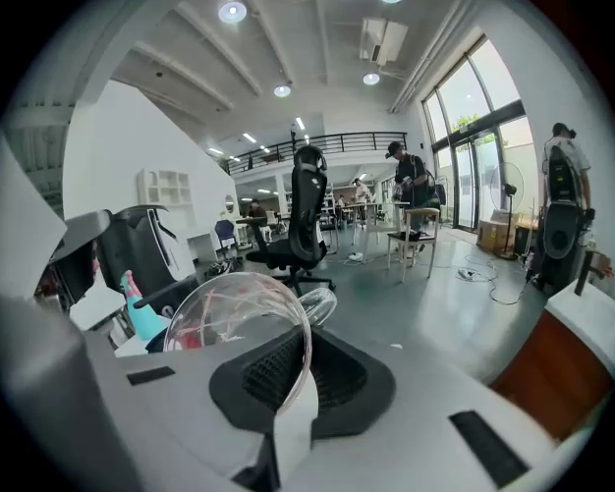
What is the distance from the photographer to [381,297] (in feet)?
3.625

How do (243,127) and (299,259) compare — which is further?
(243,127)

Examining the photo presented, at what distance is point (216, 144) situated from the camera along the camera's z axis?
5.378 meters

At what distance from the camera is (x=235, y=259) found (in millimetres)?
2230

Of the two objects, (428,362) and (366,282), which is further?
(366,282)

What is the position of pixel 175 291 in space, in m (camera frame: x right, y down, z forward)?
(-1.288, 0.426, 1.125)

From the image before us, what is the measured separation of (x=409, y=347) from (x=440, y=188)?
506.2 centimetres

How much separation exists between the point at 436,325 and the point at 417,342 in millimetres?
221

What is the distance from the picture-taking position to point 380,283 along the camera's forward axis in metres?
1.315

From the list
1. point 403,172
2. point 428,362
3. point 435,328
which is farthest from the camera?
point 403,172

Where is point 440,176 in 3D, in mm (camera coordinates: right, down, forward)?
(4346, -2345, 3613)

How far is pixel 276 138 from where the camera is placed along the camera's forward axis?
548.0 centimetres

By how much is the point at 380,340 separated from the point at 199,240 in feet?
11.038

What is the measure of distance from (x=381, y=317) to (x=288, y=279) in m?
0.819

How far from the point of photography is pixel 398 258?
1.821 meters

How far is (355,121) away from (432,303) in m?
6.604

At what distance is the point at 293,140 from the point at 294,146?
0.899 ft

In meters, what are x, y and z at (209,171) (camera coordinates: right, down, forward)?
(-2.438, -1.881, 3.115)

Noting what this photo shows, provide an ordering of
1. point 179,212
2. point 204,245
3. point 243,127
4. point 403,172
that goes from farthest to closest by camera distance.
point 243,127 > point 204,245 > point 179,212 > point 403,172

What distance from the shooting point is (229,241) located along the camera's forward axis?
11.467 feet

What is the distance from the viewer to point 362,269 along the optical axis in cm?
165.5

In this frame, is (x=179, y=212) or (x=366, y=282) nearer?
(x=366, y=282)

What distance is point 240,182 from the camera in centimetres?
577.6
